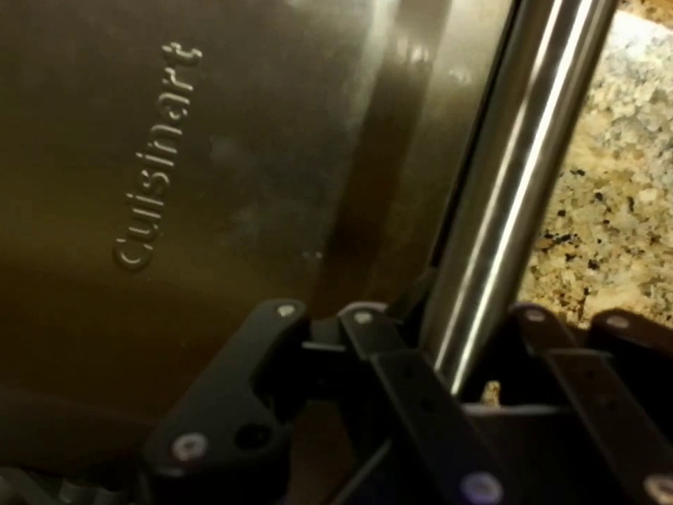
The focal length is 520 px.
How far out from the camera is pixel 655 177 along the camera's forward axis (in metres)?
0.323

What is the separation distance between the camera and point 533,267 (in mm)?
338

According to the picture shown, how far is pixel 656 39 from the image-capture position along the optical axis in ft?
1.027

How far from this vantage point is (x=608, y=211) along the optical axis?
328 mm

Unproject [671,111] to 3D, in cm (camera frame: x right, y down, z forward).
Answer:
(20.8, -8.7, 31.7)

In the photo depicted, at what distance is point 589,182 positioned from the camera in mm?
327

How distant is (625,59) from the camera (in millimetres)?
316

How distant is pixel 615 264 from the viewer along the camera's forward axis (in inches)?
13.09

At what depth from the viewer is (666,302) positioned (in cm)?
33.2

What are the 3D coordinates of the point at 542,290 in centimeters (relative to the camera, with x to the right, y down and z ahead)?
(13.6, 2.5, 33.9)

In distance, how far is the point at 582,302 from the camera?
33.8 centimetres
